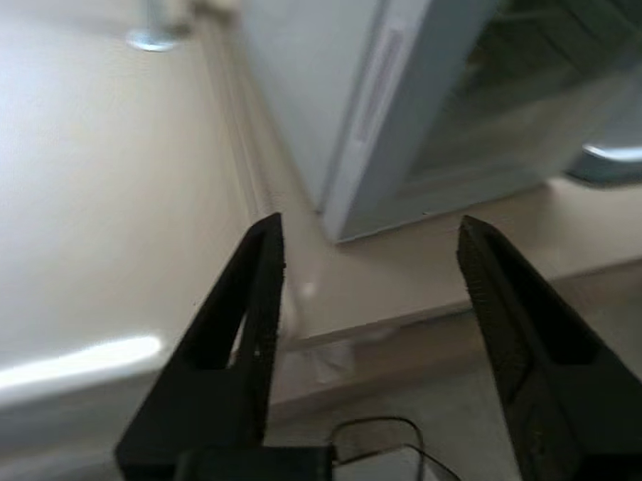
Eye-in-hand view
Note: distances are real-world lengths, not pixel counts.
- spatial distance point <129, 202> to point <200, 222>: 9.0 centimetres
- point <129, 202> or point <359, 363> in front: Point <129, 202>
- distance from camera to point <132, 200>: 57.0 centimetres
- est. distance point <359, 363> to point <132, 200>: 63.2 centimetres
